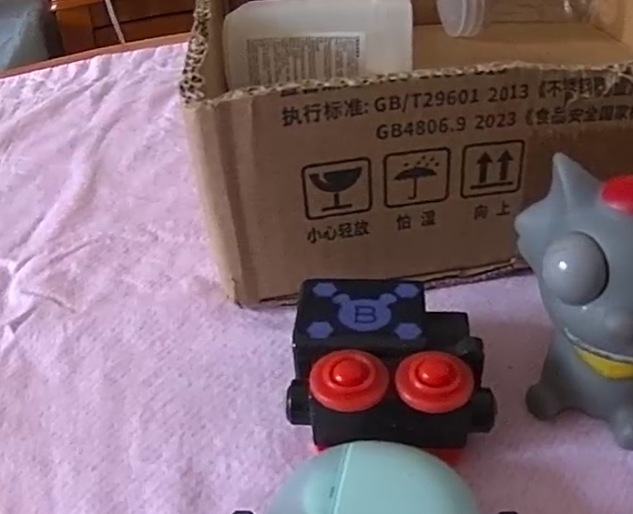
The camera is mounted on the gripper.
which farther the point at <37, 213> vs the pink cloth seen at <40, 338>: The point at <37, 213>
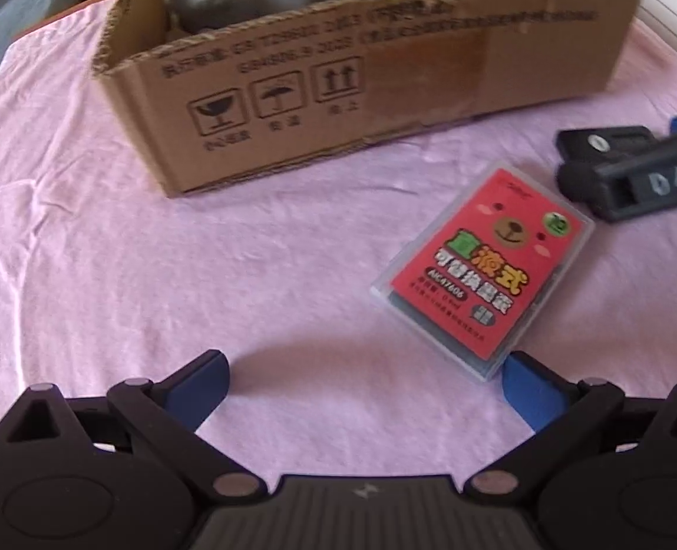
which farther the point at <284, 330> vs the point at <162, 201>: The point at <162, 201>
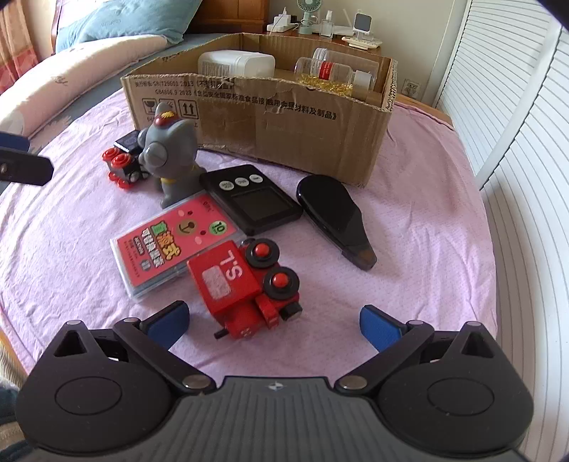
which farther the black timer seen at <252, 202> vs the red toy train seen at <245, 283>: The black timer
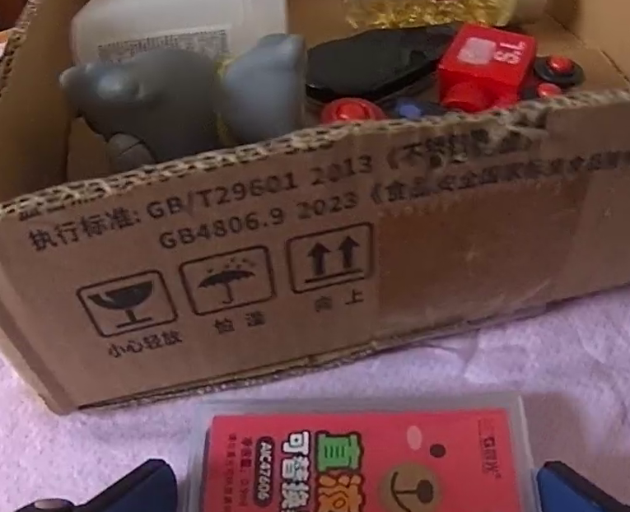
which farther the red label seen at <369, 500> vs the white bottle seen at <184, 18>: The white bottle
